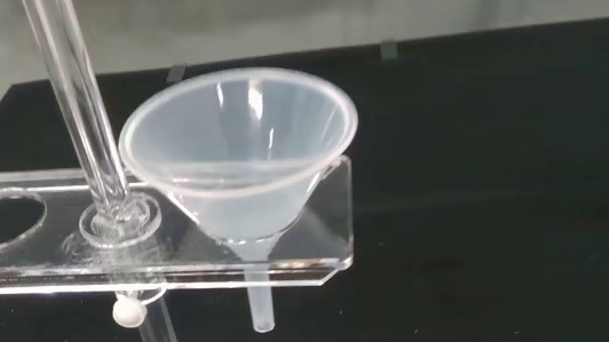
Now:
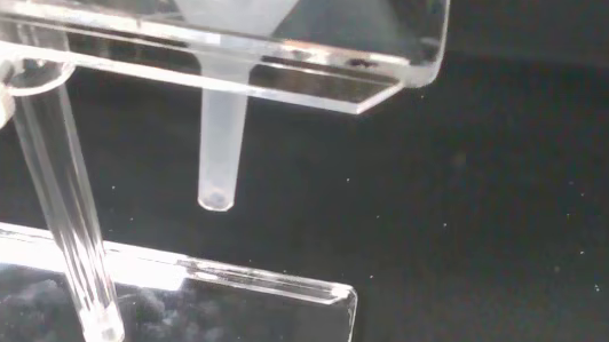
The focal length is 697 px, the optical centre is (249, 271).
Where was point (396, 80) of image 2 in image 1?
[334, 268]
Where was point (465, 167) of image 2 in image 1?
[421, 283]
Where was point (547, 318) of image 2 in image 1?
out of view
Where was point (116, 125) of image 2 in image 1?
[169, 302]
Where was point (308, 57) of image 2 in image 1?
[294, 266]
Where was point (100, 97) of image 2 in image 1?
hidden
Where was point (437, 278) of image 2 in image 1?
out of view
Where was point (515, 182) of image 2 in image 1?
[459, 287]
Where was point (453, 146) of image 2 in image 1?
[411, 270]
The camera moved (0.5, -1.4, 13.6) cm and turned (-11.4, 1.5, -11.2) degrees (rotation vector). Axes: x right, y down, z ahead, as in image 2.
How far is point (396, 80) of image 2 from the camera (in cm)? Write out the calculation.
In image 1: (334, 268)
Lens distortion: small
With the camera's turn undone = (334, 268) rotated by (11.4, -1.5, 11.2) degrees = (330, 144)
Parallax in x = 330 - 396 = -66 px
Pixels from centre = 330 - 249 = 81 px
Depth = (focal length * move right - pixels from centre * move ahead) / parallax = (697 * 0.5 - 81 * 13.6) / (-66) = (348.5 - 1101.6) / (-66) = -753.1 / (-66) = 11.4 cm
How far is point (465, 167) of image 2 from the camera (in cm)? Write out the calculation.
In image 1: (421, 283)
Lens distortion: small
With the camera's turn undone = (421, 283) rotated by (11.4, -1.5, 11.2) degrees = (412, 176)
Parallax in x = 412 - 465 = -53 px
Pixels from centre = 412 - 249 = 163 px
Depth = (focal length * move right - pixels from centre * move ahead) / parallax = (697 * 0.5 - 163 * 13.6) / (-53) = (348.5 - 2216.8) / (-53) = -1868.3 / (-53) = 35.3 cm
